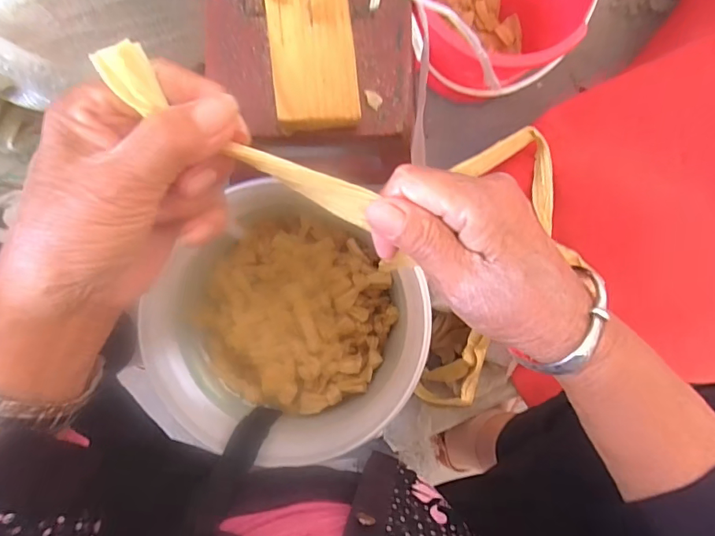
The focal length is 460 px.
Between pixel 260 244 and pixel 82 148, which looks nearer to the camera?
pixel 82 148

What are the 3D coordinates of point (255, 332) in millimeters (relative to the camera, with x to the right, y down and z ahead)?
(-115, 74, 522)

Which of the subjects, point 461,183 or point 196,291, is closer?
point 461,183

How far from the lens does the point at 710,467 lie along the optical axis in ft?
0.659

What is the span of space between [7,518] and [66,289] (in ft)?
0.365

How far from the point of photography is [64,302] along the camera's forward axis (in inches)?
7.40

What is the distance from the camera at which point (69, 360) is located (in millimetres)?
208

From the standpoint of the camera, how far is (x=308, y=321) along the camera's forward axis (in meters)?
0.534

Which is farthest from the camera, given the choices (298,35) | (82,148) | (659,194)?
(659,194)

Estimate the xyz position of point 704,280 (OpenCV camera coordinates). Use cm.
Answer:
(35.3, 1.3, 46.9)

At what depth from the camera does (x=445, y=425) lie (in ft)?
1.853

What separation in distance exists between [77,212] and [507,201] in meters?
0.170

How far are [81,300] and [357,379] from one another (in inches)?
14.77

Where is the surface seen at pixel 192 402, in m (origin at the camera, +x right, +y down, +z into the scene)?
(-0.157, 0.129, 0.440)

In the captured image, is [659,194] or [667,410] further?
[659,194]

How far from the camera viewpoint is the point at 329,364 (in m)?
0.534

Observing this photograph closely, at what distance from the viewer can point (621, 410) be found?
20.7cm

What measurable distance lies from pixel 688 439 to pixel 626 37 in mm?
731

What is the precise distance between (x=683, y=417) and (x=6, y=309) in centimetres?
28.9

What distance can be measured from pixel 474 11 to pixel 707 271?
473 mm

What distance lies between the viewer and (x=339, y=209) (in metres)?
0.215

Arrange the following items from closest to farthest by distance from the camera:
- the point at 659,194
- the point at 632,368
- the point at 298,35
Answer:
the point at 632,368
the point at 298,35
the point at 659,194

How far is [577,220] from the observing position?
520 mm
